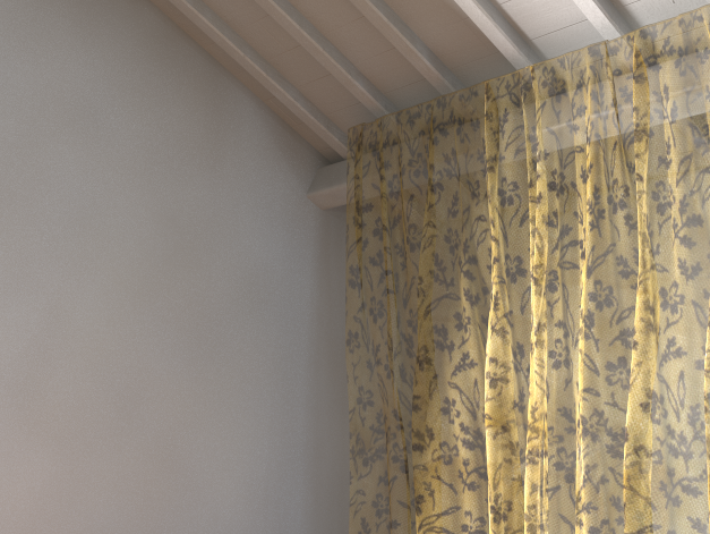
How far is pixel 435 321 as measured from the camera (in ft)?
48.8

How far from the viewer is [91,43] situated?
451 centimetres

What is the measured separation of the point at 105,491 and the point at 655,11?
9.65 ft

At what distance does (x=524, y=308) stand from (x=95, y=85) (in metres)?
10.3

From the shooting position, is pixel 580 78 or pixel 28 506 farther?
pixel 580 78

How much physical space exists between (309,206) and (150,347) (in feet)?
3.93

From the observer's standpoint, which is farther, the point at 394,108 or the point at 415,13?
the point at 394,108

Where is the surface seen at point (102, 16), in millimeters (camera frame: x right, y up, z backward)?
(-1149, 1138, -4566)

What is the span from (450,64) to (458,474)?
35.0ft

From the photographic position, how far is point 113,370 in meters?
4.39

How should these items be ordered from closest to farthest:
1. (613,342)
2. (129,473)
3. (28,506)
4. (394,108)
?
1. (28,506)
2. (129,473)
3. (394,108)
4. (613,342)

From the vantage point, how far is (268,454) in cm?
488

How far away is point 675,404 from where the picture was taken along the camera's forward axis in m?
11.7

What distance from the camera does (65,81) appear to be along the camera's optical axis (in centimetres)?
440

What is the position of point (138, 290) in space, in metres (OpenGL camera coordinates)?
(-0.98, -0.11, -4.52)

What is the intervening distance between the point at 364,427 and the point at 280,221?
419 inches

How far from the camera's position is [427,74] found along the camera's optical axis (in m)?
4.34

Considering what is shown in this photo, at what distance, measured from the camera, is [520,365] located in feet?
45.7

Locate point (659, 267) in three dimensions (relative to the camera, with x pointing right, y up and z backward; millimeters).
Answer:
(3779, 0, -12496)

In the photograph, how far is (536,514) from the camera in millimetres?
20730

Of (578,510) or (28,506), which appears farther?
(578,510)

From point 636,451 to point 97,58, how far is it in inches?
678

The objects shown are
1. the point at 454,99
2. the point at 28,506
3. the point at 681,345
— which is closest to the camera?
the point at 28,506
